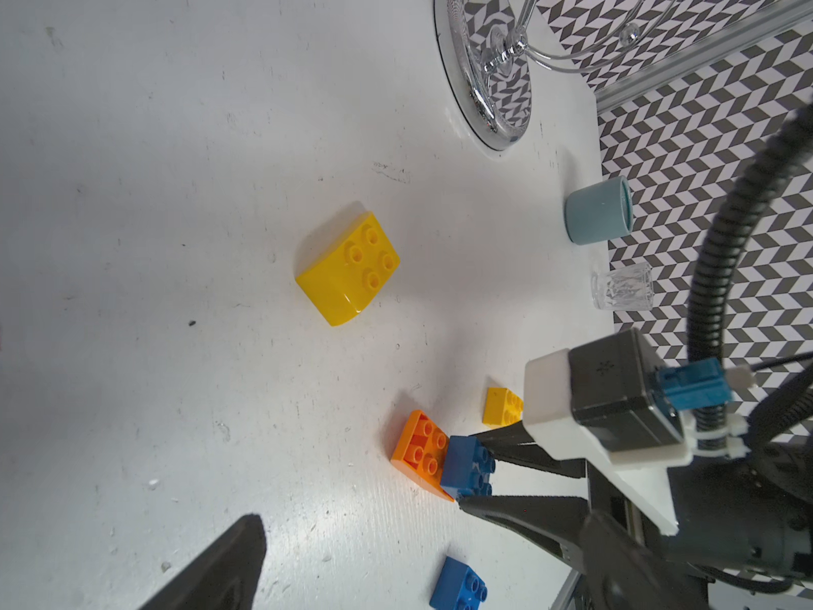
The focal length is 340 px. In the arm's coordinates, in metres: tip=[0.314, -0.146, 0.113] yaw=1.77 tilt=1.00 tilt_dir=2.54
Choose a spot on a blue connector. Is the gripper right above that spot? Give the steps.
Blue connector: at (693, 384)
Where the gripper would land: (249, 464)
Offset right in the picture ≈ 0.076 m
Offset up in the picture ≈ 0.034 m
Picture right, in the arm's axes = (cos(yaw), sin(yaw)) = (cos(1.77), sin(1.77)) = (-0.198, 0.980)
Picture up, in the arm's axes = (-sin(yaw), cos(yaw)) = (-0.980, -0.198)
Move = offset right × picture right + offset up × picture up = 0.076 × (-0.198, 0.980) + 0.034 × (-0.980, -0.198) = (-0.048, 0.068) m
Goal = tip + move = (0.314, -0.146) + (-0.048, 0.068) = (0.266, -0.078) m
Distance to move = √((-0.048)² + 0.068²) = 0.083 m
Lined up (within 0.02 m)? 0.083 ≥ 0.02, so no
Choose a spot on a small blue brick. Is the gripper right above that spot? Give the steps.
Small blue brick: at (469, 462)
Where the gripper would land: (249, 464)
Offset right in the picture ≈ 0.124 m
Offset up in the picture ≈ -0.013 m
Picture right, in the arm's axes = (cos(yaw), sin(yaw)) = (cos(1.77), sin(1.77)) = (-0.198, 0.980)
Picture up, in the arm's axes = (-sin(yaw), cos(yaw)) = (-0.980, -0.198)
Move = offset right × picture right + offset up × picture up = 0.124 × (-0.198, 0.980) + (-0.013) × (-0.980, -0.198) = (-0.012, 0.124) m
Goal = tip + move = (0.314, -0.146) + (-0.012, 0.124) = (0.302, -0.022) m
Distance to move = √((-0.012)² + 0.124²) = 0.125 m
Lined up (within 0.02 m)? 0.125 ≥ 0.02, so no
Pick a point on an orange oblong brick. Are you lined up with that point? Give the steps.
Orange oblong brick: at (422, 446)
Where the gripper would land: (249, 464)
Offset right in the picture ≈ 0.101 m
Offset up in the picture ≈ -0.003 m
Picture right, in the arm's axes = (cos(yaw), sin(yaw)) = (cos(1.77), sin(1.77)) = (-0.198, 0.980)
Picture up, in the arm's axes = (-sin(yaw), cos(yaw)) = (-0.980, -0.198)
Move = offset right × picture right + offset up × picture up = 0.101 × (-0.198, 0.980) + (-0.003) × (-0.980, -0.198) = (-0.017, 0.100) m
Goal = tip + move = (0.314, -0.146) + (-0.017, 0.100) = (0.297, -0.046) m
Distance to move = √((-0.017)² + 0.100²) = 0.101 m
Lined up (within 0.02 m)? 0.101 ≥ 0.02, so no
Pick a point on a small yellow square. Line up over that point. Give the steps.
Small yellow square: at (503, 405)
Where the gripper would land: (249, 464)
Offset right in the picture ≈ 0.210 m
Offset up in the picture ≈ 0.017 m
Picture right, in the arm's axes = (cos(yaw), sin(yaw)) = (cos(1.77), sin(1.77)) = (-0.198, 0.980)
Picture up, in the arm's axes = (-sin(yaw), cos(yaw)) = (-0.980, -0.198)
Move = offset right × picture right + offset up × picture up = 0.210 × (-0.198, 0.980) + 0.017 × (-0.980, -0.198) = (-0.058, 0.202) m
Goal = tip + move = (0.314, -0.146) + (-0.058, 0.202) = (0.256, 0.056) m
Distance to move = √((-0.058)² + 0.202²) = 0.210 m
Lined up to begin with (within 0.02 m)? 0.210 ≥ 0.02, so no
